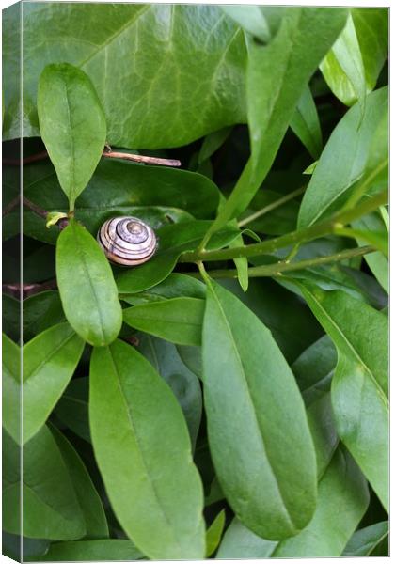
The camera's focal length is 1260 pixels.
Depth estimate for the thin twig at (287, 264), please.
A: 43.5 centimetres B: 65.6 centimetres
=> A
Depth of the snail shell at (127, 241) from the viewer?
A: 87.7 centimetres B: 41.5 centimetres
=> B
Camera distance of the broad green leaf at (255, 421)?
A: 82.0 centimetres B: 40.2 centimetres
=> B
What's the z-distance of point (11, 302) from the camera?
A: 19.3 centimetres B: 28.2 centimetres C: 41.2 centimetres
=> C
